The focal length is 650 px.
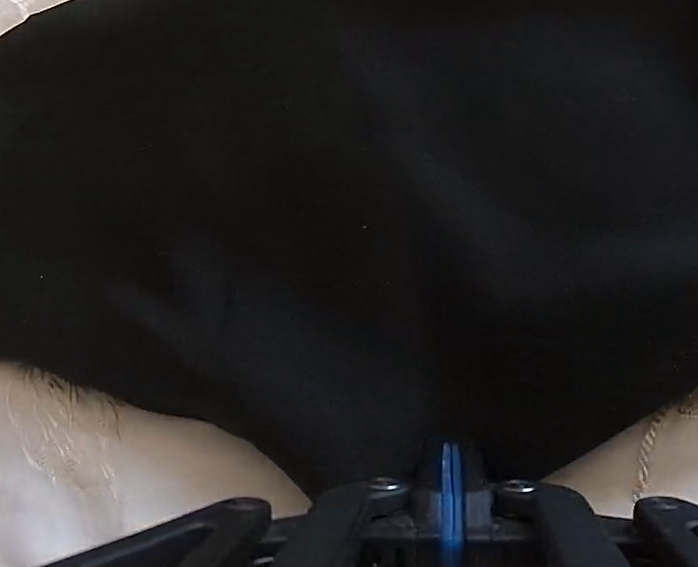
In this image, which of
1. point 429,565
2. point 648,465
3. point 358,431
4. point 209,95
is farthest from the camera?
point 209,95

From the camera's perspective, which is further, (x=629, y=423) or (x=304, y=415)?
(x=304, y=415)

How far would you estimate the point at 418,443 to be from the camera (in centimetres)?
14.3

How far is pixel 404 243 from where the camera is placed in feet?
0.51

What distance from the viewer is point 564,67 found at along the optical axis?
157 millimetres

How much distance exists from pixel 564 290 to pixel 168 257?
4.25 inches

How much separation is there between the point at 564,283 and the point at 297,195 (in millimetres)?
72

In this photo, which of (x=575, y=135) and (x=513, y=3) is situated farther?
(x=513, y=3)

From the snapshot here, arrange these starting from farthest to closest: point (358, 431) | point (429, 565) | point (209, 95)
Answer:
point (209, 95) → point (358, 431) → point (429, 565)

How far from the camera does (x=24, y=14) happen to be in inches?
11.97

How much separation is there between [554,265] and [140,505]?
0.13 metres

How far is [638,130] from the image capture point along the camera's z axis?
14.4cm

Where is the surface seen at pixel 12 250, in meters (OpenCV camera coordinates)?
(-0.119, -0.012, 0.207)

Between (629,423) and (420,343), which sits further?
(420,343)

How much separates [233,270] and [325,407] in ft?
0.15

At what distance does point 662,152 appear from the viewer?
14.0cm

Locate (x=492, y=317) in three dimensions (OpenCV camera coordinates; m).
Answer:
(0.032, 0.008, 0.143)

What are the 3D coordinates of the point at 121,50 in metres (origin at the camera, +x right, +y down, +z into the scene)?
(-0.084, -0.083, 0.215)

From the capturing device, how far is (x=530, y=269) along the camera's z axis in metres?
0.14

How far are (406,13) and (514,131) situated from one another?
0.06 m

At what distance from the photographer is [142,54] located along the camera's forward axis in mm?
211

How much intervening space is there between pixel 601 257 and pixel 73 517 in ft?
0.53

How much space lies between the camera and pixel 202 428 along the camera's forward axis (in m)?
0.17
